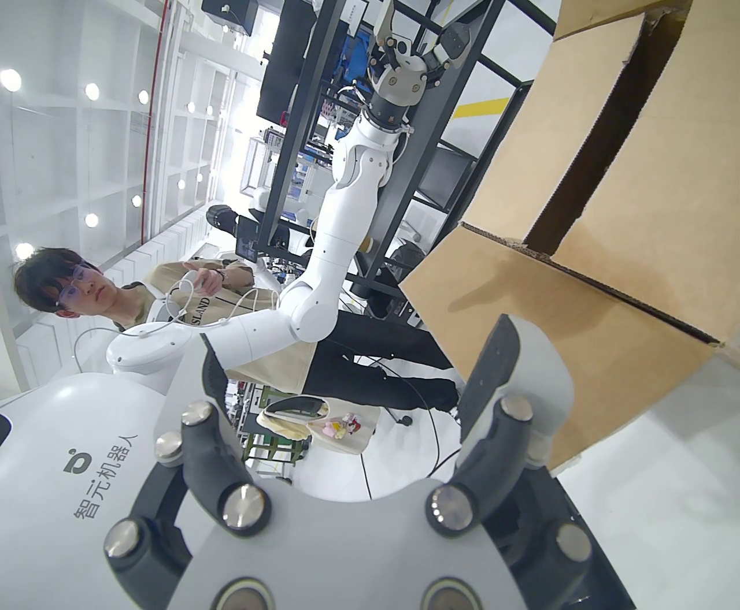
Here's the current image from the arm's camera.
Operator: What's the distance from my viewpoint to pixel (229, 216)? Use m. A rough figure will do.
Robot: That's 1.81 m.
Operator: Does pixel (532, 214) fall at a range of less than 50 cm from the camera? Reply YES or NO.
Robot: YES.
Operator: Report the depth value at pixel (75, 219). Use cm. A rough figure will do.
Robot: Depth: 338 cm.
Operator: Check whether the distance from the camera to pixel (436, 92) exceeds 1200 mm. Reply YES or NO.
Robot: NO.
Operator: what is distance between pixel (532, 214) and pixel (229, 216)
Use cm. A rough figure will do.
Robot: 192 cm or so.
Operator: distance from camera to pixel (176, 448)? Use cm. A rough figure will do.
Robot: Close to 7 cm.
